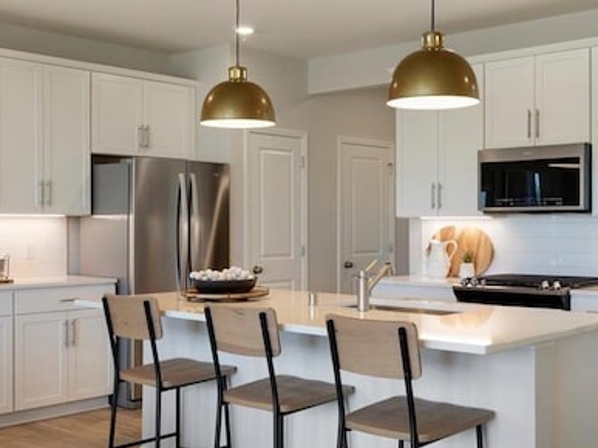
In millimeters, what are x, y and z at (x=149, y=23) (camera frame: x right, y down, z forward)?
(-1055, -1409, 5817)

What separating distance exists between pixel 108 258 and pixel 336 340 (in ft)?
10.8

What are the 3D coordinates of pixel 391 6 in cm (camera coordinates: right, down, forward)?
(60, -141, 532)

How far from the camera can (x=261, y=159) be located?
6.76 m

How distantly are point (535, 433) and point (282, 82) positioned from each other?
454 centimetres

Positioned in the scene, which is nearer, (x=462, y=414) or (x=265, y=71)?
(x=462, y=414)

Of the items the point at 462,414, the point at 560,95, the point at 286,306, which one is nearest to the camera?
the point at 462,414

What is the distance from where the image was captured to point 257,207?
265 inches

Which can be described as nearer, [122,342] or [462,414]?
[462,414]

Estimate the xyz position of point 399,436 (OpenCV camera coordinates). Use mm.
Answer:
(341, 722, 2754)

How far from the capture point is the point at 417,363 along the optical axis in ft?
8.78

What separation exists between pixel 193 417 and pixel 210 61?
10.9 feet

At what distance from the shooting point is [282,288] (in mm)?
6920

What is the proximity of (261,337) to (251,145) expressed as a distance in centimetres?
367

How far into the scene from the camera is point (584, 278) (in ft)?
17.2

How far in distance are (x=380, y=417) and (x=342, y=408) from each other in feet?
0.47

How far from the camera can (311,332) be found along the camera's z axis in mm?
3151

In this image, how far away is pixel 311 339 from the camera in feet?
11.9

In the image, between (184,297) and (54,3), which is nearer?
(184,297)

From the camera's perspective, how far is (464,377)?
3.09 metres

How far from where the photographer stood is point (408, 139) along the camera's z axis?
5.96 m

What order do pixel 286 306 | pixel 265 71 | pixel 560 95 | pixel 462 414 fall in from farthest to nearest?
pixel 265 71
pixel 560 95
pixel 286 306
pixel 462 414

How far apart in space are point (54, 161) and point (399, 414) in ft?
12.0
